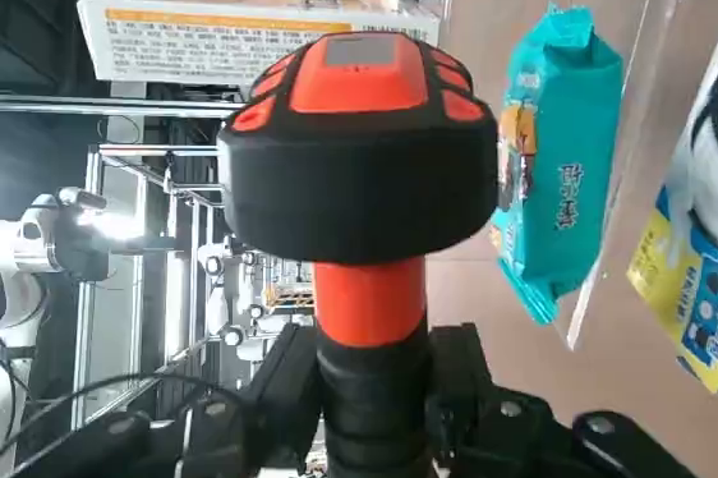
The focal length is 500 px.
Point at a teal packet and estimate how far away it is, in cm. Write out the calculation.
Location: (557, 161)
Edges: (533, 319), (575, 8)
Span in pixels = √((575 − 533)² + (319 − 8)²) = 314 px
Real span ≈ 12.4 cm
Distance from the camera = focal length × real span / span in pixels = 500 × 12.4 / 314 = 19.7 cm
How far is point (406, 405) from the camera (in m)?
0.117
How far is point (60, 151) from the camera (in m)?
4.271
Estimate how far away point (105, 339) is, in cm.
383.2
